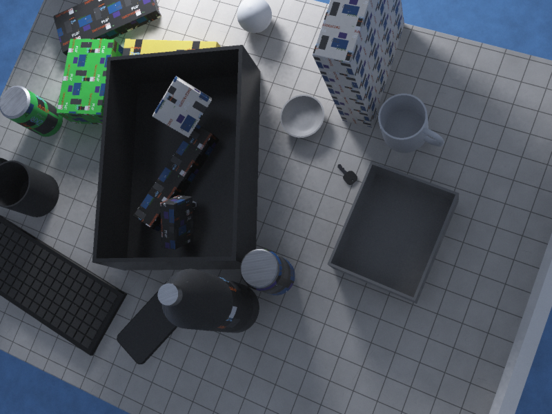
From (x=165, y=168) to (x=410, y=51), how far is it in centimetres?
49.9

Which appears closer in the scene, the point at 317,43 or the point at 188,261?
the point at 317,43

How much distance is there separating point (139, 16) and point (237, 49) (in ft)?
0.944

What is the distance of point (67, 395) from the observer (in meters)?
1.962

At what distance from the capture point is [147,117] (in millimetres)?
1341

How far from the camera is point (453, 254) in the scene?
1149 millimetres

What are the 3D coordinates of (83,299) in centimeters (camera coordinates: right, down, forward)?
(-36.3, 17.5, 128.0)

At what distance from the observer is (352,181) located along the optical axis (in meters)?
1.217

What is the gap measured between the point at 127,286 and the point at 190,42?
1.584 feet

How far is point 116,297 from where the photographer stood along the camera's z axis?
126.4cm

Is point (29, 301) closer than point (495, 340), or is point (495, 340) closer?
point (495, 340)

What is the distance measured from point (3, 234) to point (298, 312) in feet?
2.030

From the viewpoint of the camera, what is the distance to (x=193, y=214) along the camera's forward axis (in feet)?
4.185

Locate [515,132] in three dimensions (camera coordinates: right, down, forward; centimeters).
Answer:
(41.0, -12.8, 116.5)

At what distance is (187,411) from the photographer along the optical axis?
3.954 ft

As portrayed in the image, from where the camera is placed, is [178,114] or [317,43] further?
[178,114]

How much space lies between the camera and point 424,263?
45.46 inches
